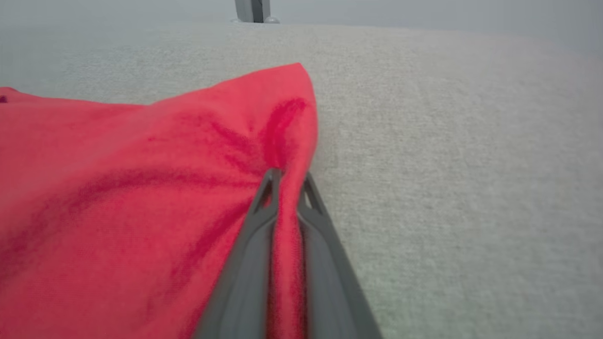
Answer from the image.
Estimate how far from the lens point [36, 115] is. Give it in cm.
roughly 13.1 cm

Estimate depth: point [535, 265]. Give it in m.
roughly 0.111 m

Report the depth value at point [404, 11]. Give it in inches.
roughly 21.7 in

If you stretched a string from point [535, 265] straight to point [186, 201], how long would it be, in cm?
roughly 15.6 cm

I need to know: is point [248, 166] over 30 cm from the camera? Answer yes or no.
no

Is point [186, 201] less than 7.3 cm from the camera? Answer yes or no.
no

